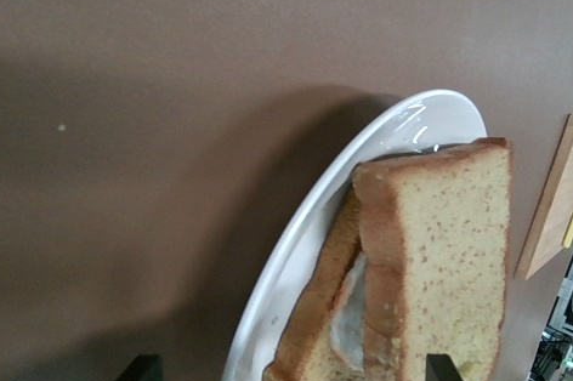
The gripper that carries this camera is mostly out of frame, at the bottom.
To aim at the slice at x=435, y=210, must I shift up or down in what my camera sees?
Up.
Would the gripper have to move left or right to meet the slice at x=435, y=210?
Right.
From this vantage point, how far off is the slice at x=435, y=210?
19.6 cm.
